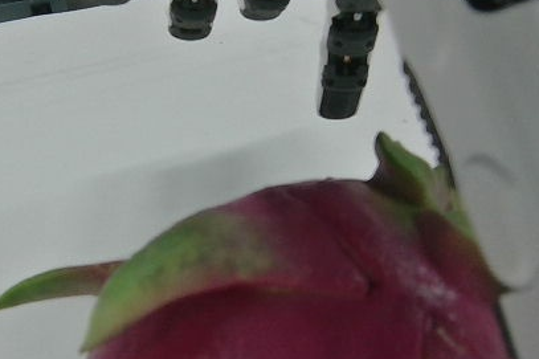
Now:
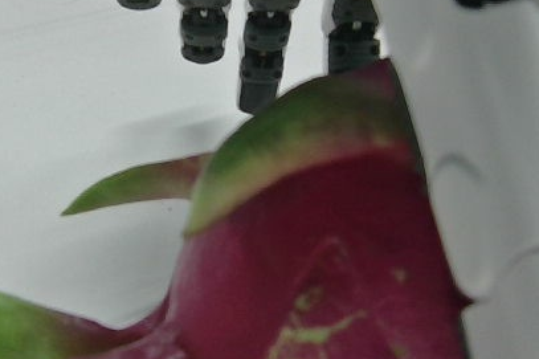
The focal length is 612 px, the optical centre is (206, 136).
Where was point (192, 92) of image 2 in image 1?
[142, 166]
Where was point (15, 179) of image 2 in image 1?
out of view
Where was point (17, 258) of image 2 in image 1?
out of view
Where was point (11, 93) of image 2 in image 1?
out of view
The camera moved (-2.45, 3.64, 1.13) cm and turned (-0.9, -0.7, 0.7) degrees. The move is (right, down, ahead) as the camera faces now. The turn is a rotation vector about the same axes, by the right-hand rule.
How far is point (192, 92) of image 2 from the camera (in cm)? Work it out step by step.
In image 1: (142, 166)
Lens distortion: small
Corrected for the turn = (142, 166) rotated by (0.9, 0.7, -0.7) degrees = (150, 157)
Parallax in y = 157 − 92 = 65 px
Pixels from centre = 157 − 136 = 21 px
Depth = (focal length × move down − pixels from centre × move ahead) ÷ parallax = (612 × 3.64 − 21 × 1.13) ÷ 65 = (2227.68 − 23.73) ÷ 65 = 2203.95 ÷ 65 = 33.9 cm
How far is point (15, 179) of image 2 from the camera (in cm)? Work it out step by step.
In image 1: out of view, so can't triangulate
Depth by eye ≈ 28.7 cm
